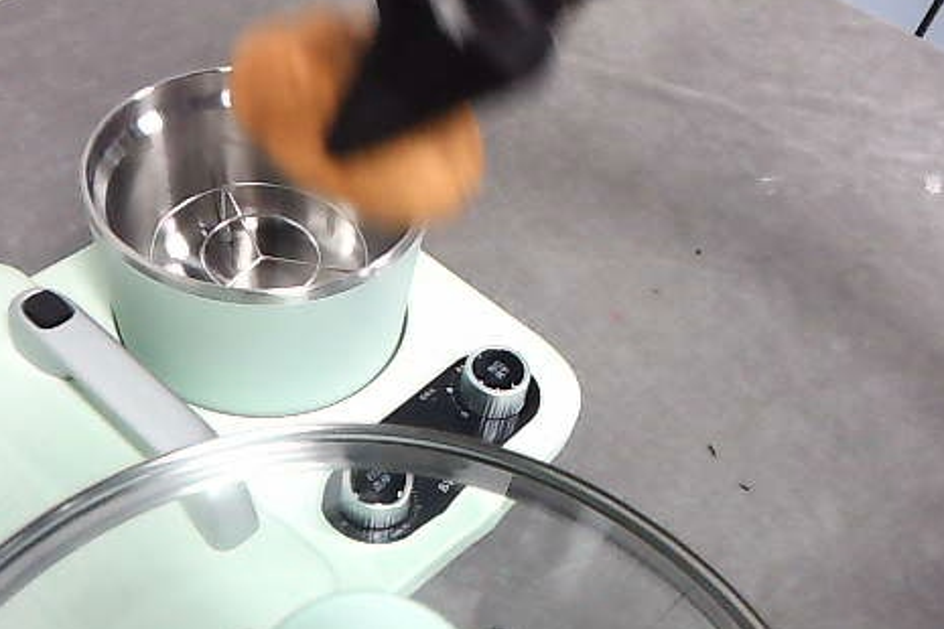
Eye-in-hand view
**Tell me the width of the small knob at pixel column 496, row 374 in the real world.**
About 3.3 cm

